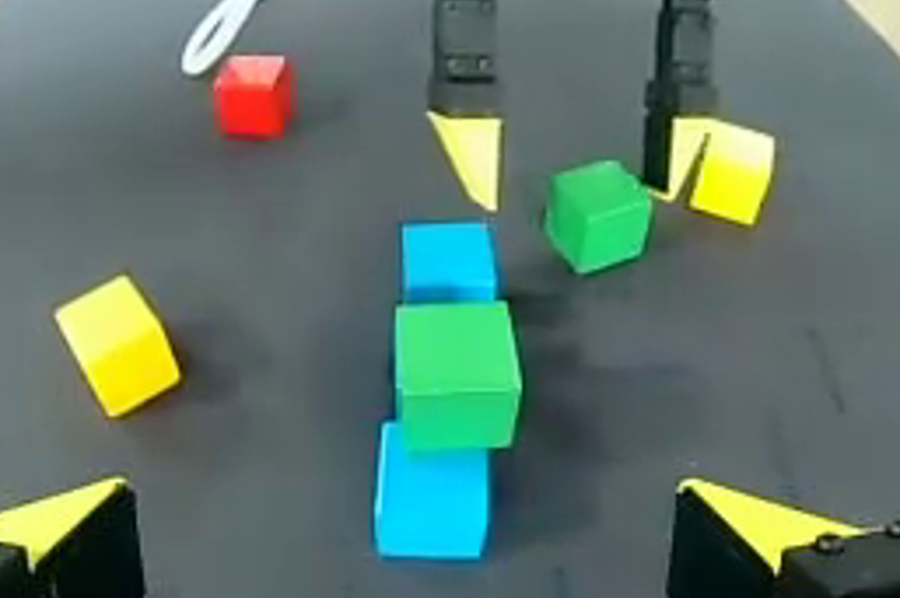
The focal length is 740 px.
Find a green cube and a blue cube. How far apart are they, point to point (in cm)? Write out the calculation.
Green cube: at (453, 347), depth ≈ 18.6 cm
Blue cube: at (428, 512), depth ≈ 18.5 cm
Difference across the image ≈ 4.5 cm
Depth difference = 18.6 - 18.5 = 0.1 cm
Straight-line distance = √(difference across the image² + depth difference²) = √(4.5² + 0.1²) = 4.5 cm
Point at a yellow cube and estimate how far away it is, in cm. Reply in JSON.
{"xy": [110, 326], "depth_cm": 22.6}
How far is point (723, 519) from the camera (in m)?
0.09
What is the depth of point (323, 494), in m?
0.22
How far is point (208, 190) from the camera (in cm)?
32.4
